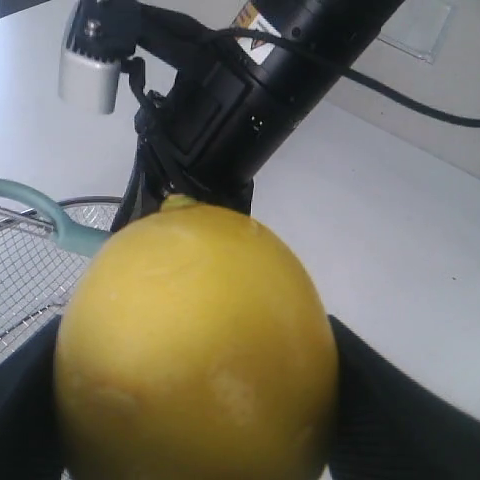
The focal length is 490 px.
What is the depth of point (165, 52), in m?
0.249
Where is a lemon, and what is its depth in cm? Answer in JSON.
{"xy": [196, 355], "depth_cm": 7.9}
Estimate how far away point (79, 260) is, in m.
0.383
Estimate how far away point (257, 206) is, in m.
0.518
